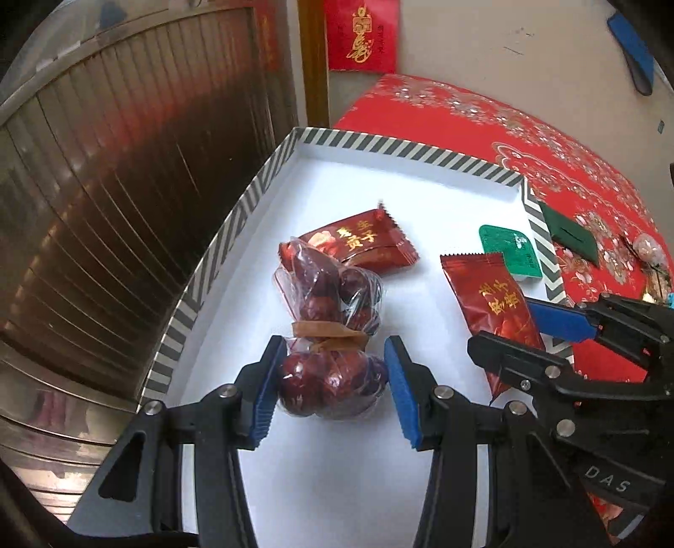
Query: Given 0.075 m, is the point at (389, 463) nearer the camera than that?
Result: No
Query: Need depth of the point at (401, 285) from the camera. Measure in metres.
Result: 0.16 m
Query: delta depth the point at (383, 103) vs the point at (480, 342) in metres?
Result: 0.23 m
